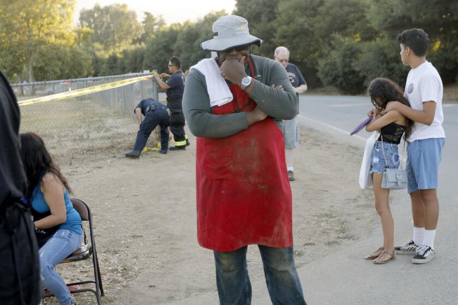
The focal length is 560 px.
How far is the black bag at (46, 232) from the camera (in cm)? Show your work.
Edges: (31, 207), (39, 248)
Physical size ≈ 30.5 cm
Size in the image = √((39 − 31)² + (248 − 207)²) = 42 px
Depth = focal length × physical size ÷ size in the image = 560 × 30.5 ÷ 42 = 406.7 cm
